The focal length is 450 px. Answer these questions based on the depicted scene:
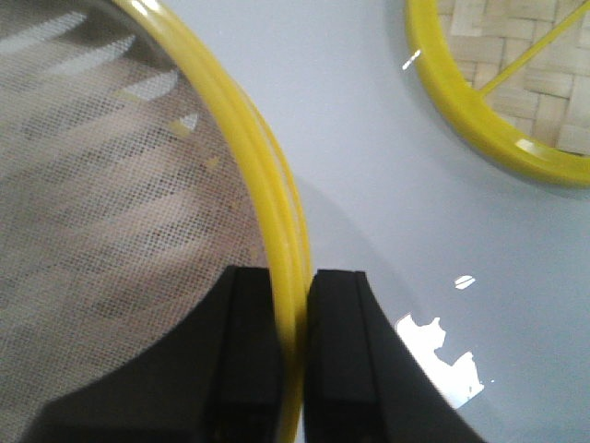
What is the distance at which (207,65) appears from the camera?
4.21 inches

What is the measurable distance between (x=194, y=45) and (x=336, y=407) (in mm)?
84

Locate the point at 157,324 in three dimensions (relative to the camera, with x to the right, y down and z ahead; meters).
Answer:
(-0.047, 0.042, 0.154)

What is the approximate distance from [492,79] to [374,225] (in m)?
0.108

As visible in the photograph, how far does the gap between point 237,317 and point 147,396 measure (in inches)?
1.15

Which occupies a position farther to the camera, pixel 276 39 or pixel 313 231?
pixel 276 39

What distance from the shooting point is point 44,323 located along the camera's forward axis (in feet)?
0.520

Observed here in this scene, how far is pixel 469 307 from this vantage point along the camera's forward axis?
26.5 cm

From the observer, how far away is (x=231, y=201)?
148 millimetres

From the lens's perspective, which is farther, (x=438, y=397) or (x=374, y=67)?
(x=374, y=67)

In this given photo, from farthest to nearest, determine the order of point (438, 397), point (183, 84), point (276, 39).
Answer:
point (276, 39) → point (183, 84) → point (438, 397)

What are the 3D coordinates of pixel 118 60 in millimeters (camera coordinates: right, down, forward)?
(-59, -47, 151)

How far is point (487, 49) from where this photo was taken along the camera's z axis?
266mm

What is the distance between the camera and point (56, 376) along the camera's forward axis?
15.5 centimetres

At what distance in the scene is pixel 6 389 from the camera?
155 millimetres

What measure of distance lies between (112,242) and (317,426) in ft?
0.353

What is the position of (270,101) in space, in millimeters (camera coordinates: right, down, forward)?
(-16, -61, 279)

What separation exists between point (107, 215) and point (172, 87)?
4.9 cm

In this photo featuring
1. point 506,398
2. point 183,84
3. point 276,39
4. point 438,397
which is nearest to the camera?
point 438,397

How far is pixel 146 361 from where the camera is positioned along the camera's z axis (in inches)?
2.97

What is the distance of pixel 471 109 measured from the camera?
266mm

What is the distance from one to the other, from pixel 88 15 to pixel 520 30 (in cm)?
23.2

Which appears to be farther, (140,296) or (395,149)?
(395,149)
